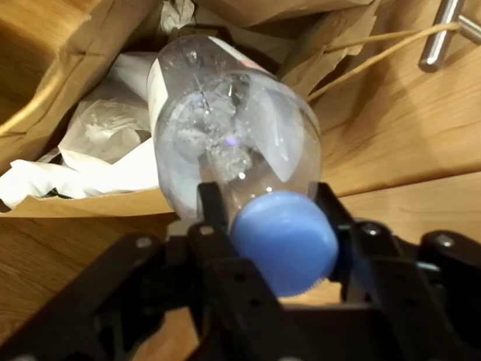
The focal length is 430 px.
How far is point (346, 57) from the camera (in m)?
0.33
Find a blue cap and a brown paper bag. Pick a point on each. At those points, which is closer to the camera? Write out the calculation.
Blue cap: at (283, 236), depth ≈ 13.5 cm
Brown paper bag: at (273, 7), depth ≈ 33.2 cm
Comparison: 13.5 < 33.2
Closer: blue cap
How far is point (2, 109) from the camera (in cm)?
80.0
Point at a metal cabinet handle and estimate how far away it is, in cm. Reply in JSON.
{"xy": [475, 32], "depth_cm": 24.1}
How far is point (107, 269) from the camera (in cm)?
10.9
